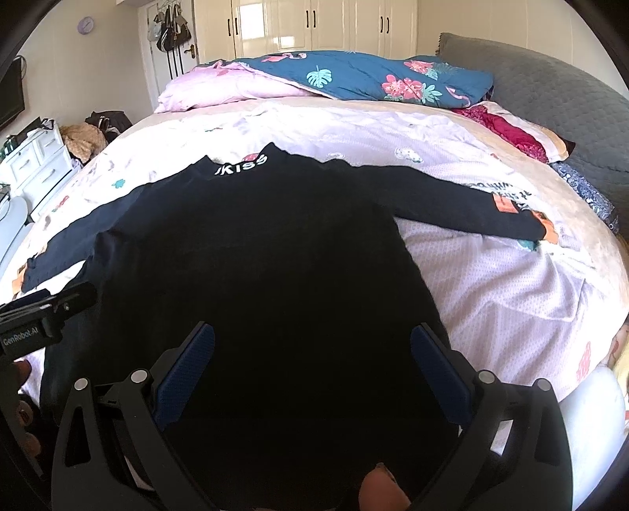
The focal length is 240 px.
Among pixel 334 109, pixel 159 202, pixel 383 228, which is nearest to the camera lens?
pixel 383 228

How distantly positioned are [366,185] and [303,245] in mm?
148

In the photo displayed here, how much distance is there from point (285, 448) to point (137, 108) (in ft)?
11.775

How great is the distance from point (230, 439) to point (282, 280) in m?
0.136

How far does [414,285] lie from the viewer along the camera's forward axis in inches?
7.44

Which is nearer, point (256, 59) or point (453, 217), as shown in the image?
point (453, 217)

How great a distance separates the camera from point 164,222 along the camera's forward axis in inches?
11.12

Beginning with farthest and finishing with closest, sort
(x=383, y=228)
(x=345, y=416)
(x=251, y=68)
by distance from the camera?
(x=251, y=68), (x=383, y=228), (x=345, y=416)

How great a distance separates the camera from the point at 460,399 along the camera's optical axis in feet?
0.202

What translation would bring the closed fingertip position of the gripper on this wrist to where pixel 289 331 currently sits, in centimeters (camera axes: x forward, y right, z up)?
(4.4, -1.8, -1.7)

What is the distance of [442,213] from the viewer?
0.280 meters

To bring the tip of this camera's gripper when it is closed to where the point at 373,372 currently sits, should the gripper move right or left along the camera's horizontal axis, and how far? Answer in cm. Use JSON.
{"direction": "right", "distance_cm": 4.0}

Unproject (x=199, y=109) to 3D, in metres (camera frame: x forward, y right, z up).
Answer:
(0.935, -0.563, 0.739)

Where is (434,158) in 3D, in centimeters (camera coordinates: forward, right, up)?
(42.8, 25.3, 21.0)

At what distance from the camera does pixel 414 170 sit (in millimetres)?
355

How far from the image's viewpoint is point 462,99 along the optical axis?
84.1 centimetres

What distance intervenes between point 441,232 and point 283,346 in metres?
0.216

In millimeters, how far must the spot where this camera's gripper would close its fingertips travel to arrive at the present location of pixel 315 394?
54

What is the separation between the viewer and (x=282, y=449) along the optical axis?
11.6cm

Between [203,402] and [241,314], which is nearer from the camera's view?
[203,402]

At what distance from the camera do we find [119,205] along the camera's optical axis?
32.0cm

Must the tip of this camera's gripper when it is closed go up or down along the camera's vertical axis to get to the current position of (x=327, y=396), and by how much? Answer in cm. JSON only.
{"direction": "down", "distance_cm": 5.3}

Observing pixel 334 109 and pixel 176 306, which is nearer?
pixel 176 306

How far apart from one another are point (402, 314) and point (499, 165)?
0.486 metres

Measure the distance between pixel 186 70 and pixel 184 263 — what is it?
3.282 metres

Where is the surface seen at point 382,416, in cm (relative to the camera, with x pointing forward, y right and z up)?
(12.6, 4.5, -10.1)

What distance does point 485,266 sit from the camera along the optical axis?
8.07 inches
